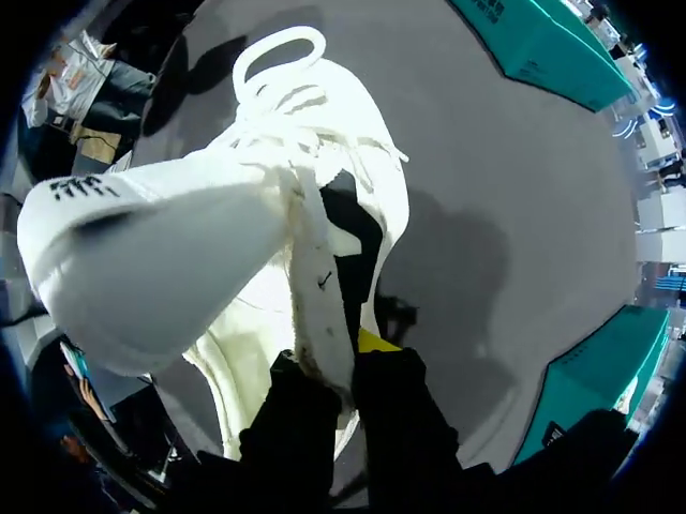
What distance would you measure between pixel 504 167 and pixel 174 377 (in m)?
0.51

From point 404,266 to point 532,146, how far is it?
0.23 metres

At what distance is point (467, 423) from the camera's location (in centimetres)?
18.9

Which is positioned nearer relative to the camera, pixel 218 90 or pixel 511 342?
pixel 511 342

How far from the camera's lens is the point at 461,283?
0.20 metres

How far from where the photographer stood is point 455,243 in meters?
0.20

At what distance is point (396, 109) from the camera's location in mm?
207

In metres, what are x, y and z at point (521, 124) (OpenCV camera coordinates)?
(0.221, -0.156, 0.195)

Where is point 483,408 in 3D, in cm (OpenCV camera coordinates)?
(16.7, 20.0, 18.9)

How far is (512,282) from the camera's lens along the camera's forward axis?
7.61 inches

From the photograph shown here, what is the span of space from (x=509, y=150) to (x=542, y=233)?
4.11 inches

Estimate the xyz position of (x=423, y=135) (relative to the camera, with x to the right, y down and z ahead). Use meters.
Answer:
(0.078, -0.114, 0.204)

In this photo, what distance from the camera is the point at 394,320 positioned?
0.662 feet

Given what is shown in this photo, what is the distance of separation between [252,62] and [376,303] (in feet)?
1.16

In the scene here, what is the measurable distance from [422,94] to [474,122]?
6.6 centimetres

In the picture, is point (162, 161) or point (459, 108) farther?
point (162, 161)

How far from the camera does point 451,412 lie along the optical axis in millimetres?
192

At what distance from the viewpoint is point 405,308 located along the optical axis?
0.661ft

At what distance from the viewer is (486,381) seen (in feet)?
0.63

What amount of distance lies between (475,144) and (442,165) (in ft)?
0.18
